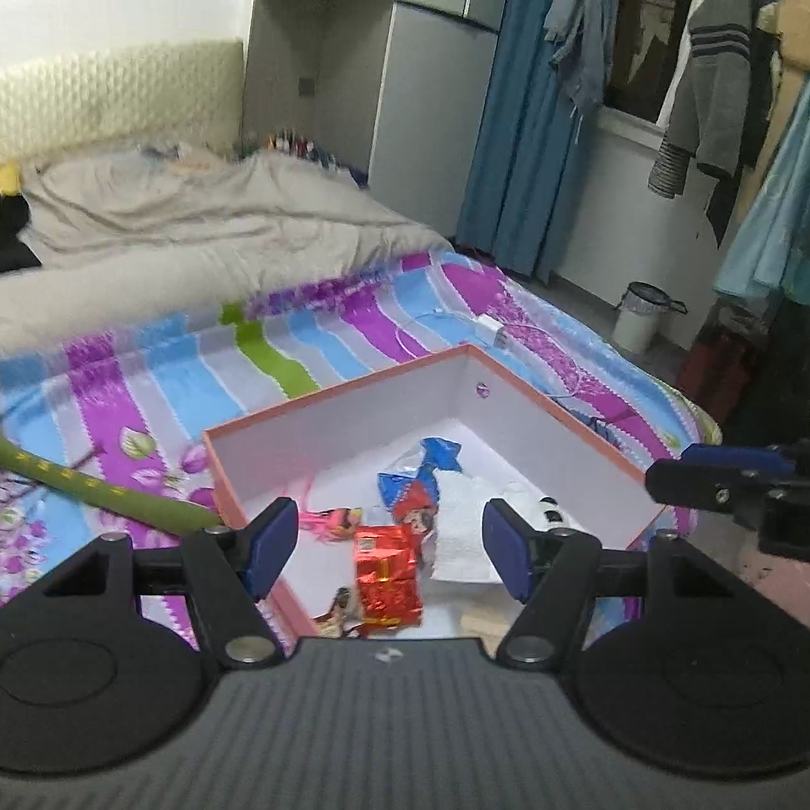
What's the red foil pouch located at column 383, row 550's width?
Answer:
~5.3 centimetres
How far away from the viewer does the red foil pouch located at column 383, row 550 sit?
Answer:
~42.8 centimetres
